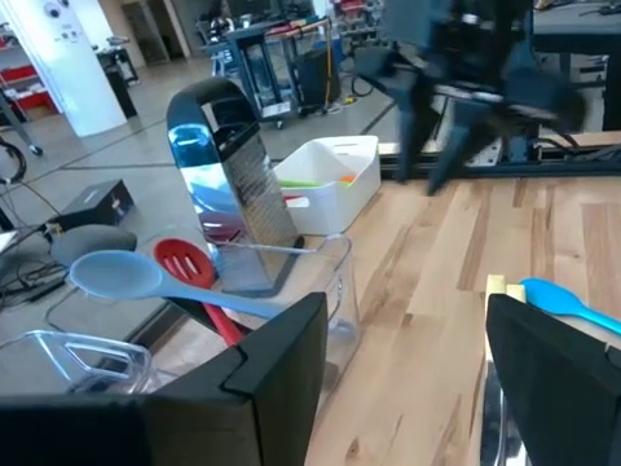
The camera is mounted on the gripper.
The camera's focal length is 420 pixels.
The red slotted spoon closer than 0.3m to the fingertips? no
